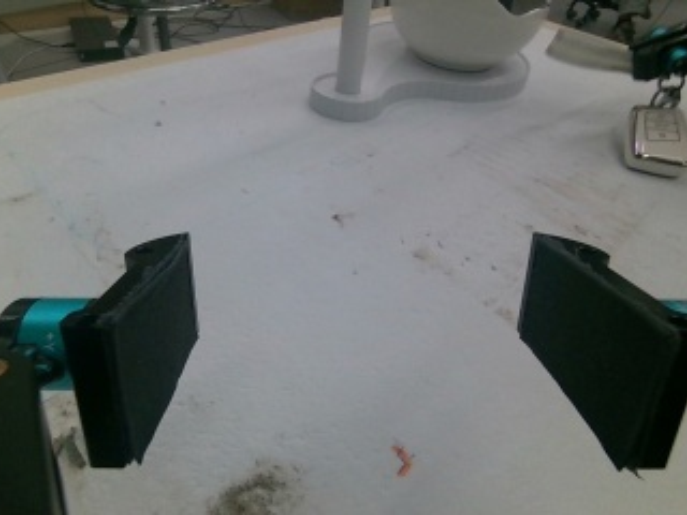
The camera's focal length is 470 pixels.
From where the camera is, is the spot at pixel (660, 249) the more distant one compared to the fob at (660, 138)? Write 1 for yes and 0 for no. 0
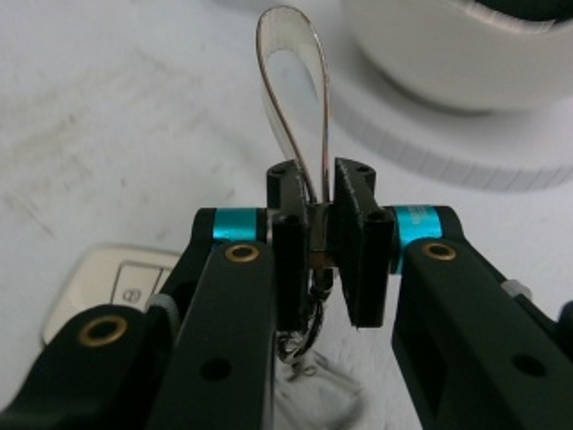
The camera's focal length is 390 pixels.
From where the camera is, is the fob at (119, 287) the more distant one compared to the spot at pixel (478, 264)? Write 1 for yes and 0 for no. 1
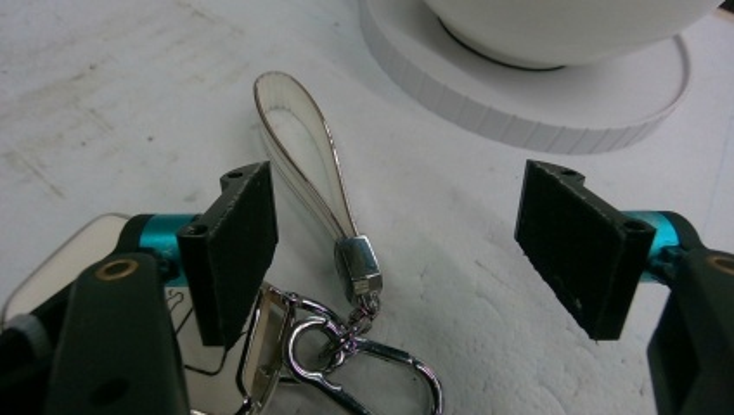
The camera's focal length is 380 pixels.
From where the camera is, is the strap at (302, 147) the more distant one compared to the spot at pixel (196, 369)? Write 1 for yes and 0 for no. 1
